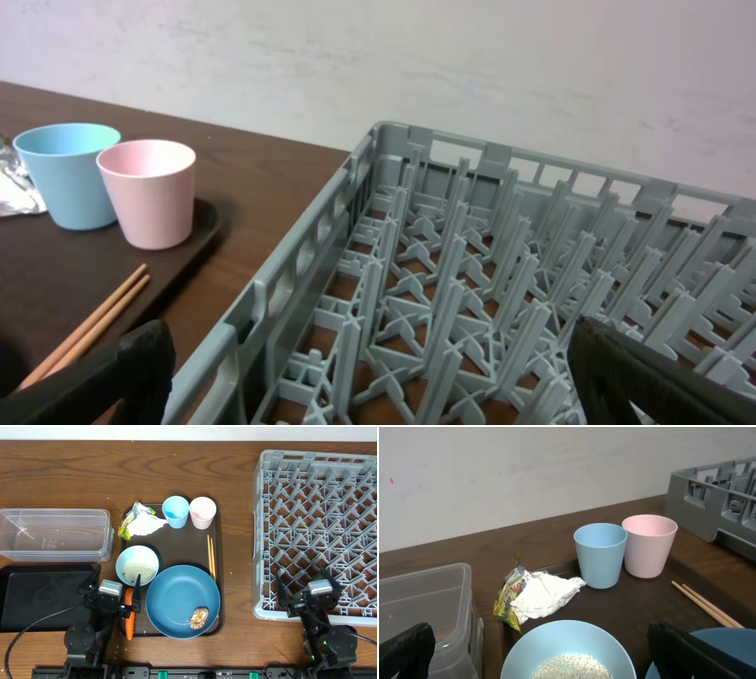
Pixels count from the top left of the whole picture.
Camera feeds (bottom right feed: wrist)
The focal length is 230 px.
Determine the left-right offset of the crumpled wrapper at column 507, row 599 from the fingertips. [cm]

4.6 cm to the left.

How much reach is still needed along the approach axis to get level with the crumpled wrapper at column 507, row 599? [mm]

About 180 mm.

